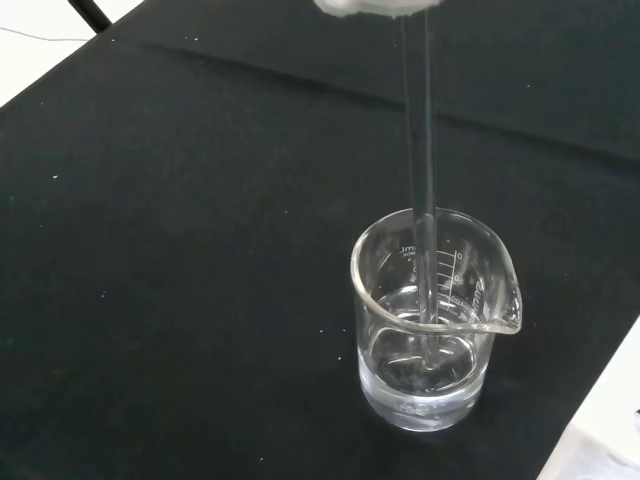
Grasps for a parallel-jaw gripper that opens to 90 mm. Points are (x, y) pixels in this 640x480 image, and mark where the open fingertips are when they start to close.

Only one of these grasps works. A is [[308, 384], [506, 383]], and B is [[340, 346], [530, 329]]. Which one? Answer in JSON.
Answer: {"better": "B", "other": "slips"}

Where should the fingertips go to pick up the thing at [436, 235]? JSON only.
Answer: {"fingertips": [[332, 291], [535, 317]]}

